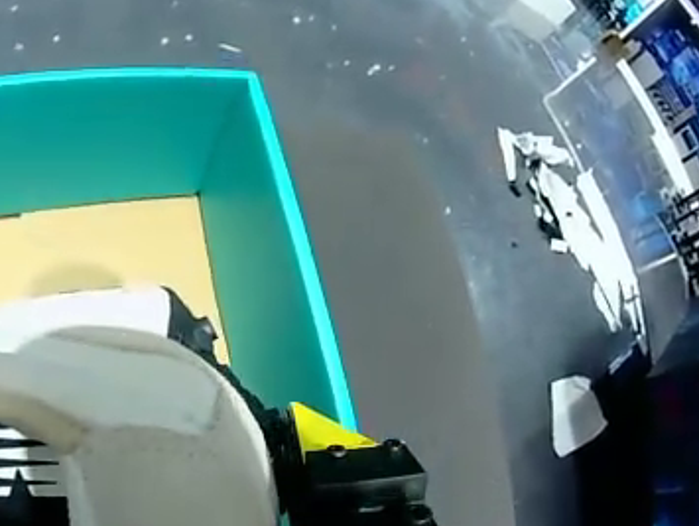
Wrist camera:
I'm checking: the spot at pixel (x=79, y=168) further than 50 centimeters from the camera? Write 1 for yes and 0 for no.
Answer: 0
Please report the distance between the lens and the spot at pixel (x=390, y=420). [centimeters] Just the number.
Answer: 35.1
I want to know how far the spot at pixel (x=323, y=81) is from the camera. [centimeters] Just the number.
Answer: 46.6
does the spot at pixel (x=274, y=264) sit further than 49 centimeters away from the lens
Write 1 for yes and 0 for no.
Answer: 0
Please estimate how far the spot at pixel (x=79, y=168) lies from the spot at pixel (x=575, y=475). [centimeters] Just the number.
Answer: 68.3
